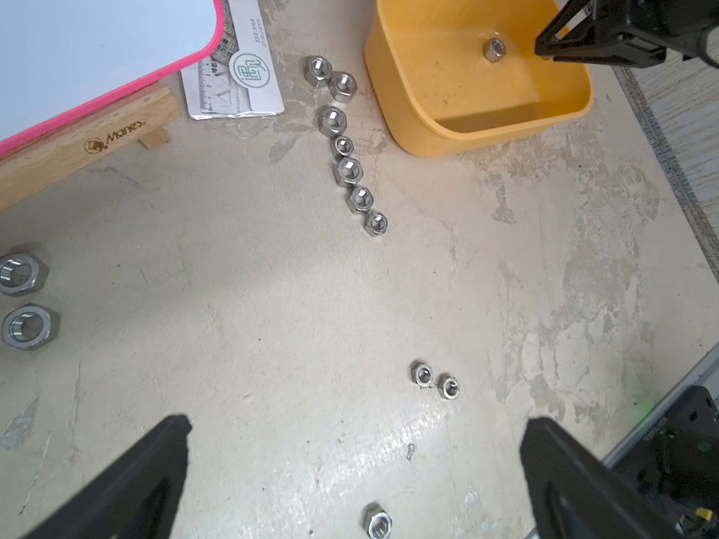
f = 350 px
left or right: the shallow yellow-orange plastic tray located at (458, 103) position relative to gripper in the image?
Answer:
right
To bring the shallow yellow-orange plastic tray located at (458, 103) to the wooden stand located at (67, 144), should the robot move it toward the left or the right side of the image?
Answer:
left
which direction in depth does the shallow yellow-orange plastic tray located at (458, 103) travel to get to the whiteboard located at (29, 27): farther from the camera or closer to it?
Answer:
closer
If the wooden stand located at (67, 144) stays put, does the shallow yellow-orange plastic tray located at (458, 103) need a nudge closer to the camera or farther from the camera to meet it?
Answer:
closer
